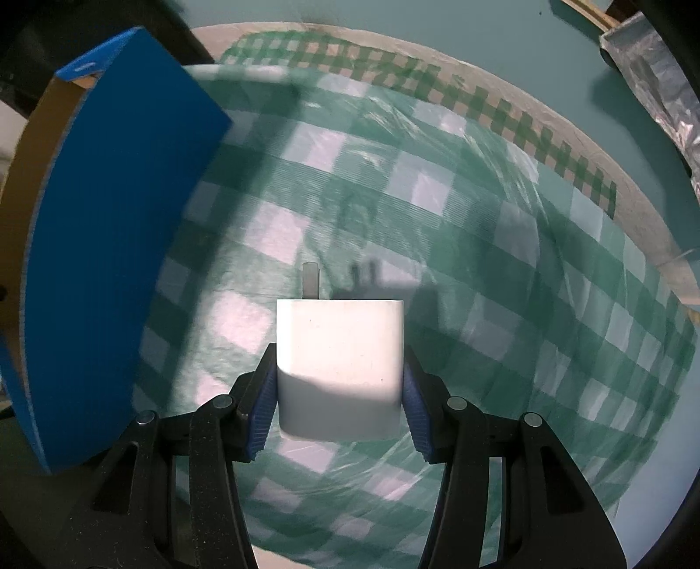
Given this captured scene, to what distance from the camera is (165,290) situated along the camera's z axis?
17.0 cm

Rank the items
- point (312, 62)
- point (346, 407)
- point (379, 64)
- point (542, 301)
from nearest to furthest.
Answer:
point (346, 407), point (542, 301), point (379, 64), point (312, 62)

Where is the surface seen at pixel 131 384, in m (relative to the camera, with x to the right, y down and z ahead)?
(-0.183, 0.089, 0.173)

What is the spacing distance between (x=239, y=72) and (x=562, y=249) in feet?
0.918

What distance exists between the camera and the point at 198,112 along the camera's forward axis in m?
0.130

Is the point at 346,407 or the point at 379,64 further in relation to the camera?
the point at 379,64

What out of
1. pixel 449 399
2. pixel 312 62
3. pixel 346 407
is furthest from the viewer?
pixel 312 62

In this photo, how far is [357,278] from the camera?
151mm

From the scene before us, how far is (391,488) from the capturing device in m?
0.145

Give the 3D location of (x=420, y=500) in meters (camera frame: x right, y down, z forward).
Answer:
(0.059, 0.156, 0.141)

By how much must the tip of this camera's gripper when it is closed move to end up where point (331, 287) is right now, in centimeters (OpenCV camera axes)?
(-0.5, -3.4, 2.4)

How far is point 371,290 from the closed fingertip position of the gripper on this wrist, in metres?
0.042

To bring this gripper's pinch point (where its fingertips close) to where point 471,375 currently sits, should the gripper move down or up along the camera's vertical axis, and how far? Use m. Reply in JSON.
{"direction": "down", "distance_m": 0.019}

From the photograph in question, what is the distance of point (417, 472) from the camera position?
0.143 m

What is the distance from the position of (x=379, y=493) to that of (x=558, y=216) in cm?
22.6

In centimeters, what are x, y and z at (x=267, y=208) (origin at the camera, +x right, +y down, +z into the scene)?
(-4.5, -4.7, 15.9)

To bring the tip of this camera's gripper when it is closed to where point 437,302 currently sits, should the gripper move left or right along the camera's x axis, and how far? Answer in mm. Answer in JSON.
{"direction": "right", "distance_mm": 54}

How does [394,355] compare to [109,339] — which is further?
[109,339]

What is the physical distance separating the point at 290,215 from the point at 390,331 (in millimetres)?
94

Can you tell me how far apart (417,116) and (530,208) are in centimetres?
9.3

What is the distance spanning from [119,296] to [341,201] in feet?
0.525

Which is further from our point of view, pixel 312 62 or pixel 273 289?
pixel 312 62

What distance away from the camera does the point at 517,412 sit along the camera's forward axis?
5.28 inches

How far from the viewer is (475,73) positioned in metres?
0.414

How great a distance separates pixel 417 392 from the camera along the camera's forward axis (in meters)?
0.085

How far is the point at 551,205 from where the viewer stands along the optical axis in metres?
0.132

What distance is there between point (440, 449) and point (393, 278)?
0.100 meters
